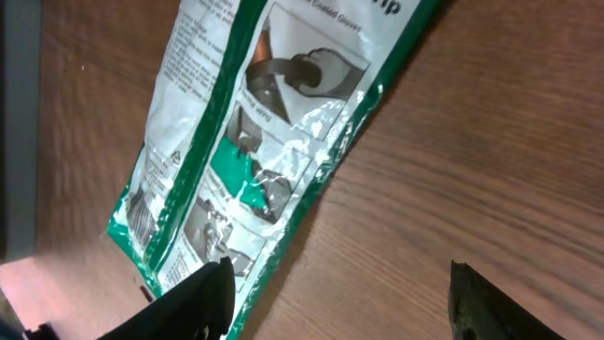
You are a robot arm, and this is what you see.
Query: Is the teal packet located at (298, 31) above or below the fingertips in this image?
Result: Above.
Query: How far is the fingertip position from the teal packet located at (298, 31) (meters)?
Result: About 0.099 meters.
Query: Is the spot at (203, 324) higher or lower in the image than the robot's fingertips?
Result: Lower.
